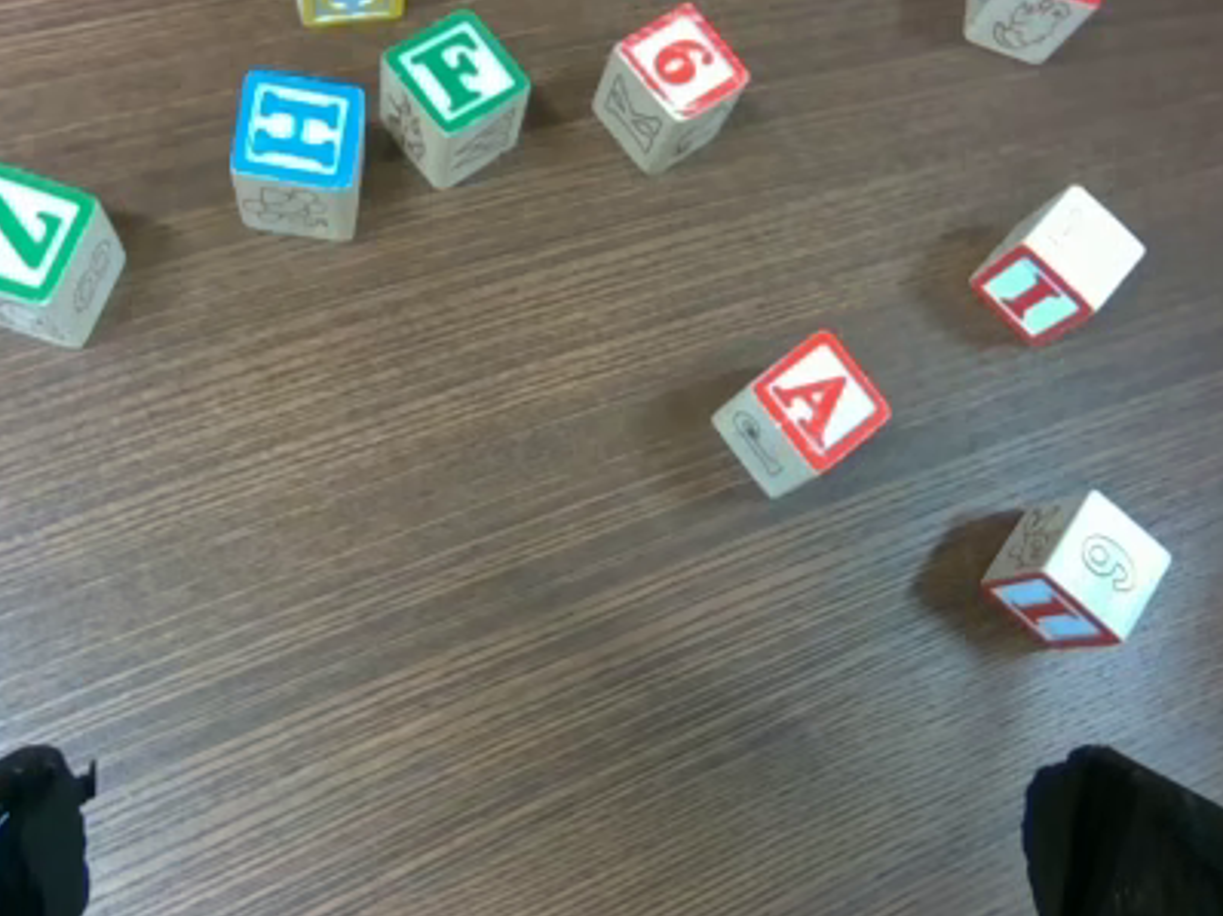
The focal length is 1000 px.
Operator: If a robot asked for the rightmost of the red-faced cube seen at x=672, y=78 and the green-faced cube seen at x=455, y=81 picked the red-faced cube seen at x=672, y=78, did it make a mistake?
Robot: no
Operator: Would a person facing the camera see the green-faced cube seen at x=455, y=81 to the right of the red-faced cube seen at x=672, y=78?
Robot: yes
